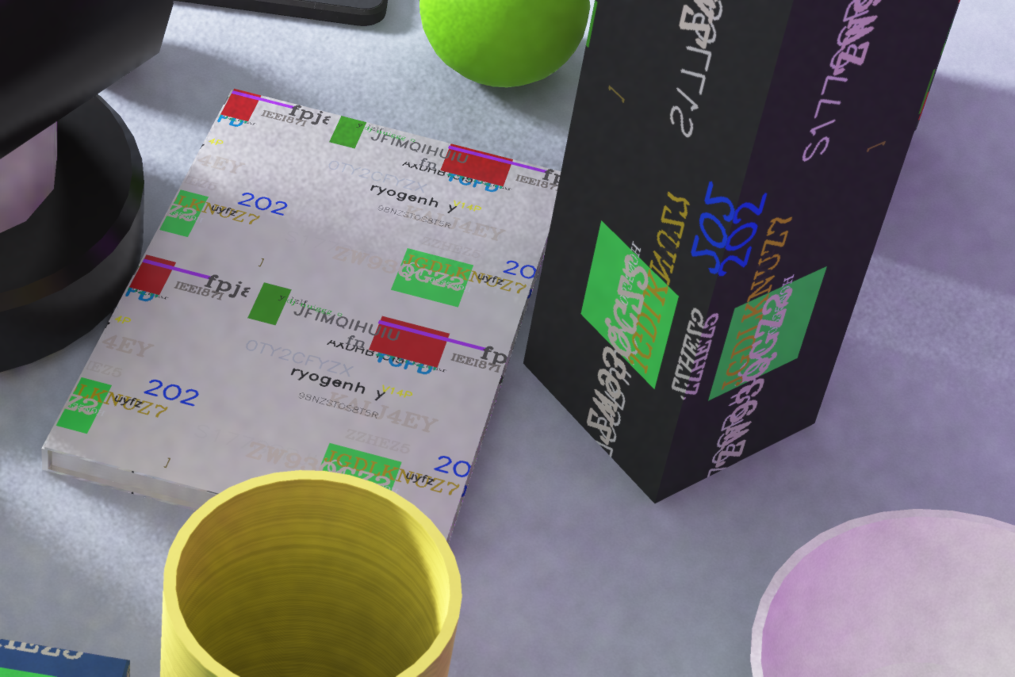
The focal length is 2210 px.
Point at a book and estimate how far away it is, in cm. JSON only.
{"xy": [313, 315], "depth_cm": 73.4}
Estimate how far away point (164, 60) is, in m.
0.833
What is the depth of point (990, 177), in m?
0.849
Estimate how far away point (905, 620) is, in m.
0.673
